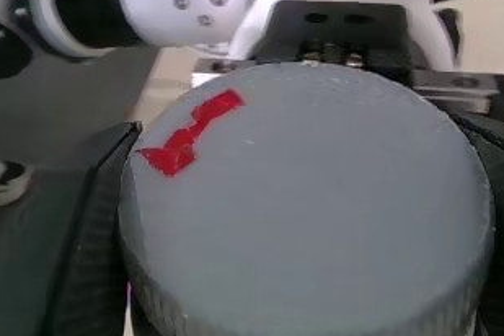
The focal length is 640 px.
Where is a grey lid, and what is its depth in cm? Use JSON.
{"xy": [310, 260], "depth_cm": 7.3}
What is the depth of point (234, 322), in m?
0.068
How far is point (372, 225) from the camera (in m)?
0.076
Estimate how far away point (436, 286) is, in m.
0.072
